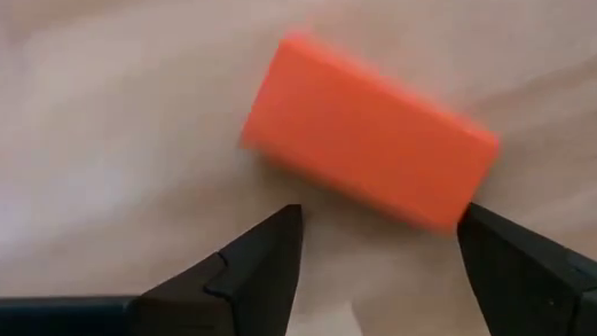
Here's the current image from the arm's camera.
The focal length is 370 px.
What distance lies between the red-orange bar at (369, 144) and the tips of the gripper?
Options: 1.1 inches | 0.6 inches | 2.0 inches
1.1 inches
